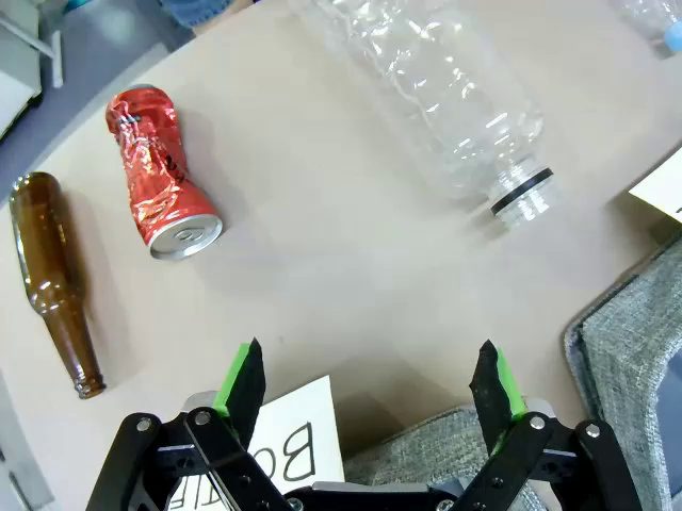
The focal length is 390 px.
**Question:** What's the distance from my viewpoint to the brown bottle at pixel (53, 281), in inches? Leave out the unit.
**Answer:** 9

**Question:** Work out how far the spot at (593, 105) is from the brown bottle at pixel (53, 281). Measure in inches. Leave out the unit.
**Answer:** 17

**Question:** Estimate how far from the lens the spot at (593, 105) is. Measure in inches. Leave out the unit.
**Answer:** 10

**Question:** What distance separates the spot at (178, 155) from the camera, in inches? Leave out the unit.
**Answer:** 9

